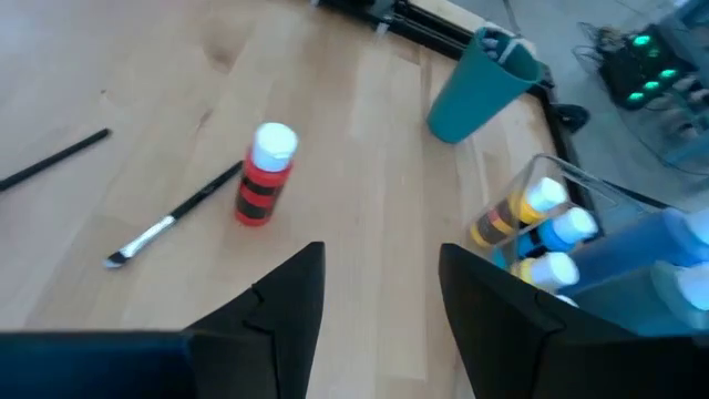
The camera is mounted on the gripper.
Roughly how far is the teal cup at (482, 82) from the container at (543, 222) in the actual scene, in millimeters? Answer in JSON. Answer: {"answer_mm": 158}
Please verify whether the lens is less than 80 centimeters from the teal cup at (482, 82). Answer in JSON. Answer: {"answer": true}
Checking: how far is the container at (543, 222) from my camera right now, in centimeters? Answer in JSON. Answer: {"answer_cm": 33.6}
